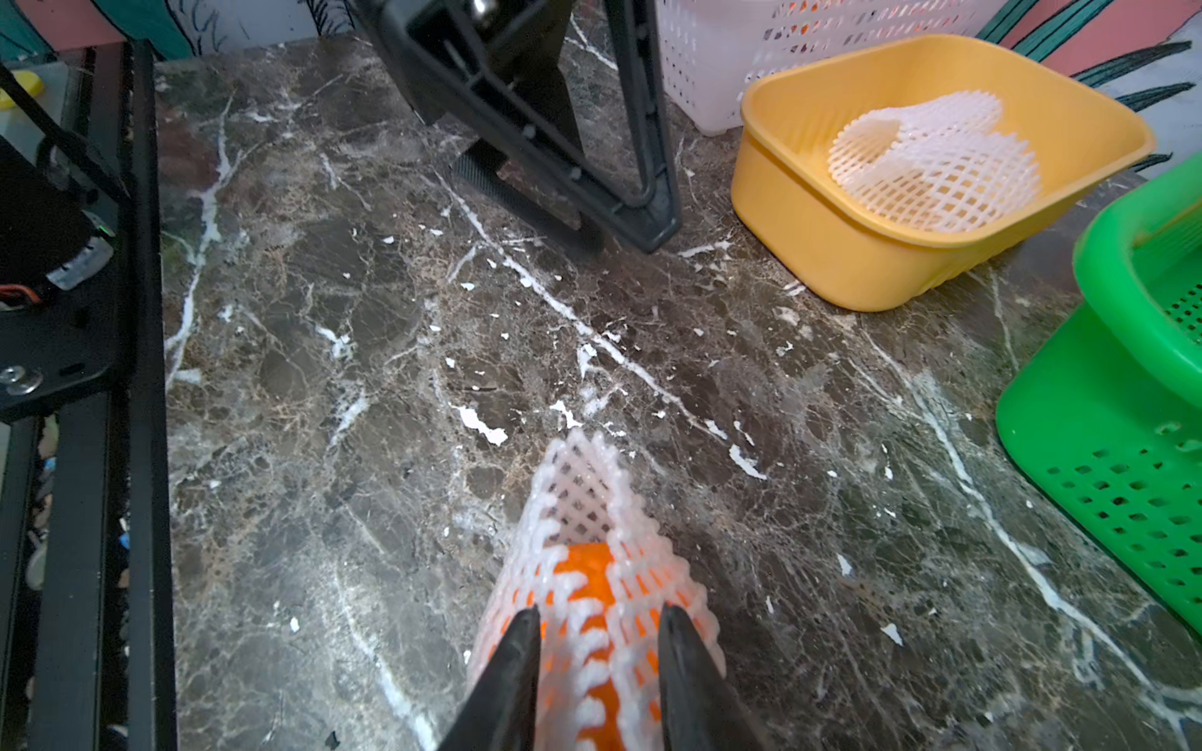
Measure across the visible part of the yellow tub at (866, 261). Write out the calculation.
True span ≈ 24.7 cm
Opposite edges: (754, 232), (1057, 73)
Span in the image = √((1057 − 754)² + (232 − 73)²) = 342 px
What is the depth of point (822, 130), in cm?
33.2
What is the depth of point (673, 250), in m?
0.29
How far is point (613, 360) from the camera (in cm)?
24.1
